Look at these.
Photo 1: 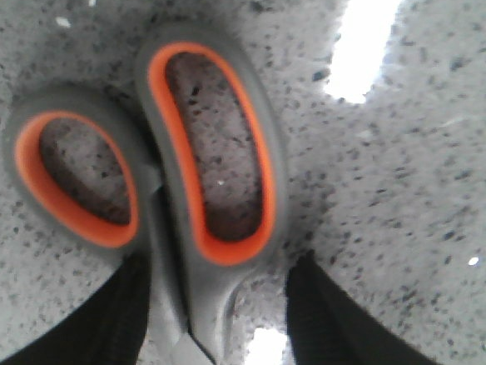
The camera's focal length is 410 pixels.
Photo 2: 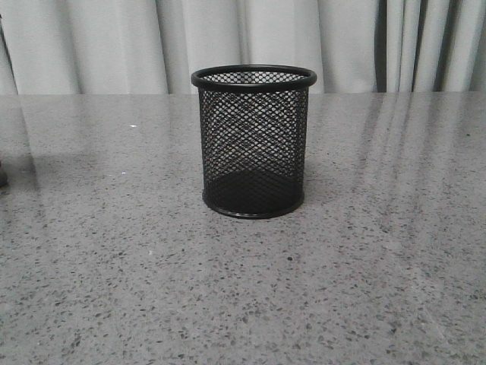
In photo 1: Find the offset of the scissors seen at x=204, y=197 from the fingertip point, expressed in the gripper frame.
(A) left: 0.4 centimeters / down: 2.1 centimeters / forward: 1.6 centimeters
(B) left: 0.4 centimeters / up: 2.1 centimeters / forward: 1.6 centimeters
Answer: (B)
